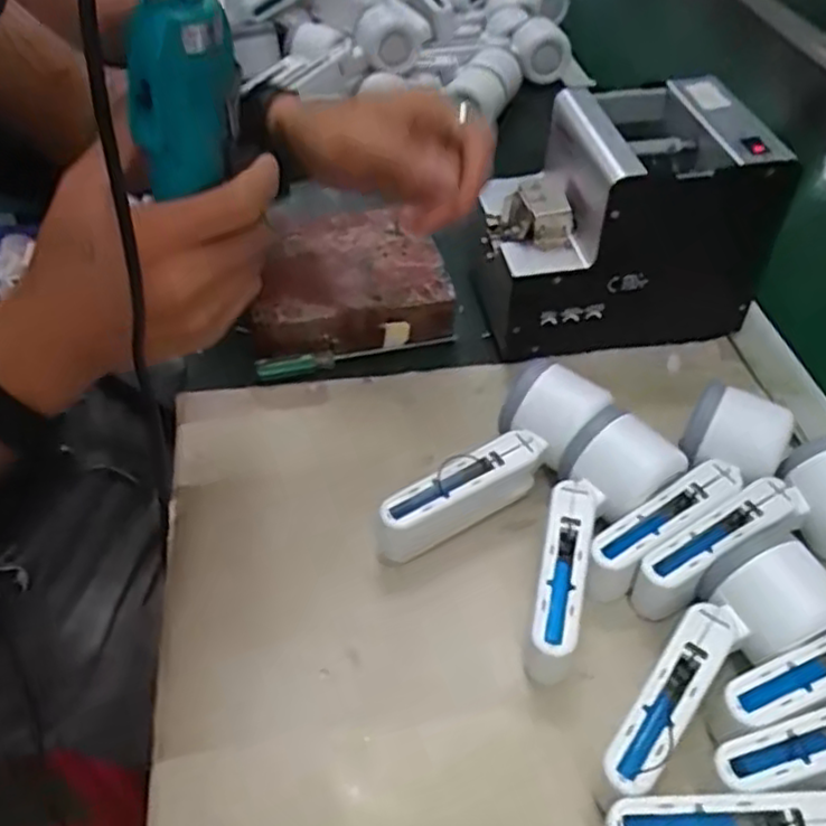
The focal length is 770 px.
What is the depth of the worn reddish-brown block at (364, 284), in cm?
59.6
